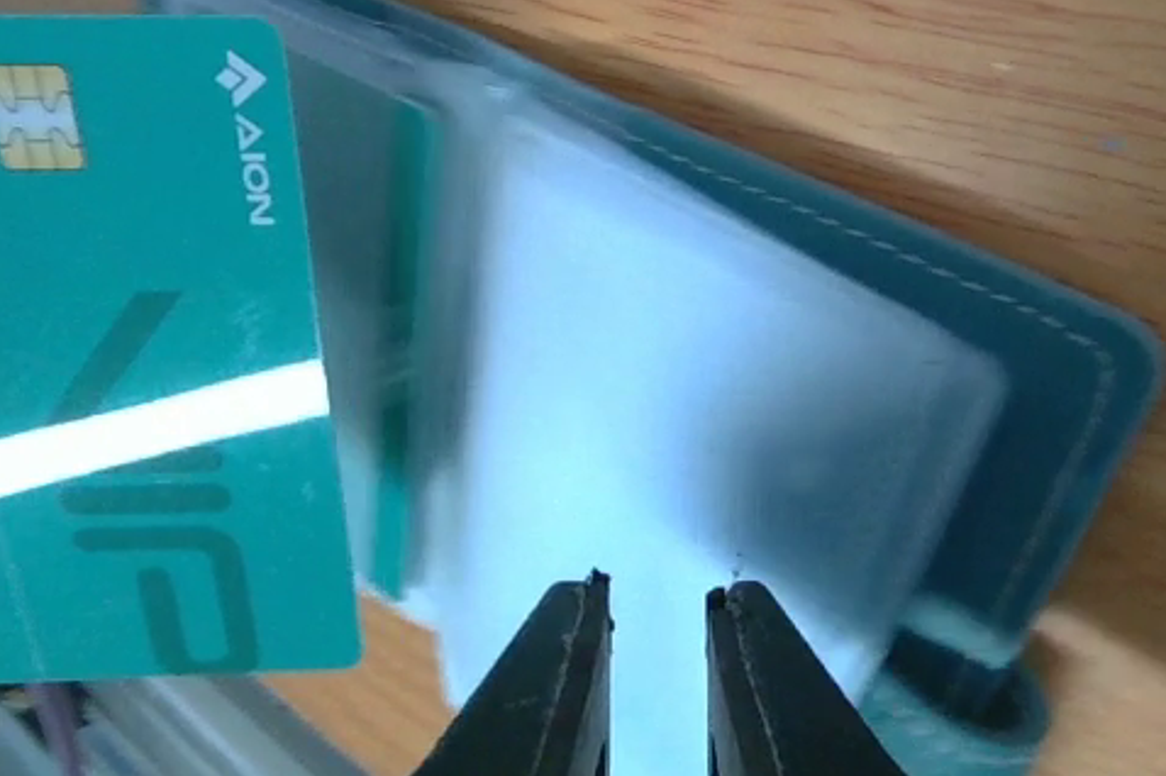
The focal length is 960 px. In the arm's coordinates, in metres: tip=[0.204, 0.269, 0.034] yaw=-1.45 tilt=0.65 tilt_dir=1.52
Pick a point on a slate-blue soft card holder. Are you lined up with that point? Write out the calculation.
Slate-blue soft card holder: at (954, 701)
Going straight down, the gripper lands at: (728, 568)
Error right in the picture ≈ 0.024 m
Error up in the picture ≈ -0.009 m
Picture right, in the arm's axes = (cos(yaw), sin(yaw)) = (cos(-1.45), sin(-1.45)) = (0.121, -0.993)
Picture up, in the arm's axes = (-sin(yaw), cos(yaw)) = (0.993, 0.121)
Move = error right * picture right + error up * picture up = 0.024 * (0.121, -0.993) + (-0.009) * (0.993, 0.121) = (-0.006, -0.025) m
Target = tip + move = (0.204, 0.269) + (-0.006, -0.025) = (0.198, 0.244) m
Distance to move = sqrt((-0.006)^2 + (-0.025)^2) = 0.026 m
Lined up (within 0.02 m)? 0.026 >= 0.02, so no
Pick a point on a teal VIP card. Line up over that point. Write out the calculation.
Teal VIP card: at (113, 503)
Going straight down, the gripper lands at: (728, 568)
Error right in the picture ≈ -0.066 m
Error up in the picture ≈ 0.000 m
Picture right, in the arm's axes = (cos(yaw), sin(yaw)) = (cos(-1.45), sin(-1.45)) = (0.121, -0.993)
Picture up, in the arm's axes = (-sin(yaw), cos(yaw)) = (0.993, 0.121)
Move = error right * picture right + error up * picture up = -0.066 * (0.121, -0.993) + 0.000 * (0.993, 0.121) = (-0.008, 0.066) m
Target = tip + move = (0.204, 0.269) + (-0.008, 0.066) = (0.196, 0.335) m
Distance to move = sqrt((-0.008)^2 + 0.066^2) = 0.066 m
Lined up before the move (within 0.02 m)? 0.066 >= 0.02, so no
